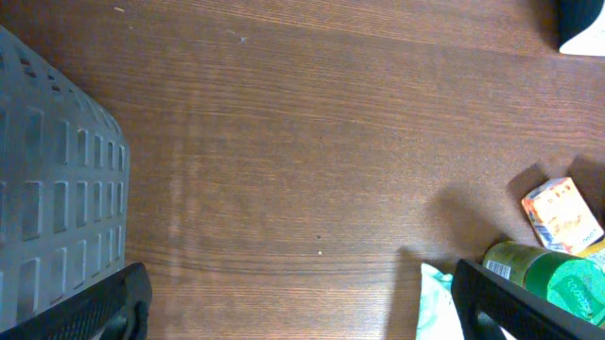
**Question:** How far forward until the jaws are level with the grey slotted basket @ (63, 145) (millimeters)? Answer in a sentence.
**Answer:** The grey slotted basket @ (63, 145) lies ahead of the gripper tips, along the gripper axis, by 95 millimeters.

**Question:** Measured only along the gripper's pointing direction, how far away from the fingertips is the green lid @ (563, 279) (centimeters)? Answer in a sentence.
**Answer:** Depth-wise, along the approach, the green lid @ (563, 279) lies in front of the fingers by 12.9 centimeters.

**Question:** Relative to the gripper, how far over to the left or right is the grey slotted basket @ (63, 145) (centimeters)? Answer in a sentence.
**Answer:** The lateral shift required before the jaws line up with the grey slotted basket @ (63, 145) is 14.0 centimeters to the left.

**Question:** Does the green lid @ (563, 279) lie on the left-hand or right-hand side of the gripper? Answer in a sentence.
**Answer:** To center on the green lid @ (563, 279), the arm must translate right.

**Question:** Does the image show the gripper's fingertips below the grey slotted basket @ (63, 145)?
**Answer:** Yes.

